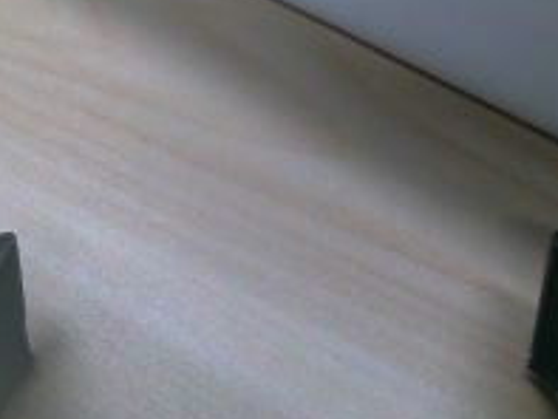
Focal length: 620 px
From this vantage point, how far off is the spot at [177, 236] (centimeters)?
11.1
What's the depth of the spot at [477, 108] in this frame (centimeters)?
13.0
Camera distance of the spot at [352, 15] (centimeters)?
13.1
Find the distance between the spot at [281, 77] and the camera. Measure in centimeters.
13.1
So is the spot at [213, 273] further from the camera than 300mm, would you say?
no
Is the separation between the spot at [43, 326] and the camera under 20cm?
yes
